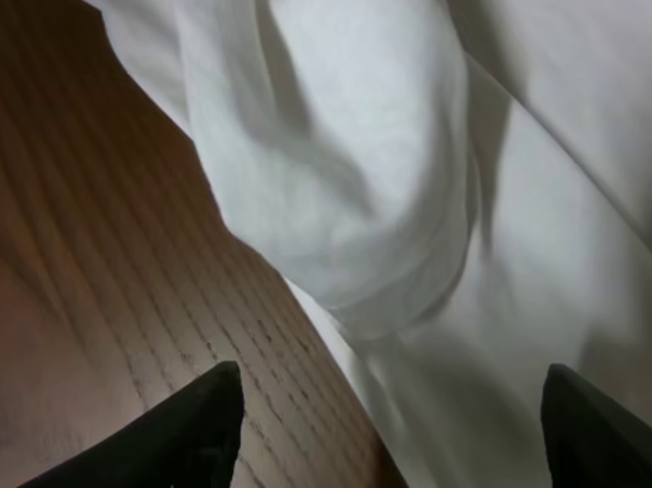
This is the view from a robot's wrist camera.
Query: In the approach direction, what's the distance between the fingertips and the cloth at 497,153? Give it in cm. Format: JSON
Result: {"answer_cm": 7.9}
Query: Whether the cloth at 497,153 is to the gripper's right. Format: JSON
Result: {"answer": true}
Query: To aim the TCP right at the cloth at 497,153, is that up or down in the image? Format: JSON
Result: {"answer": "up"}
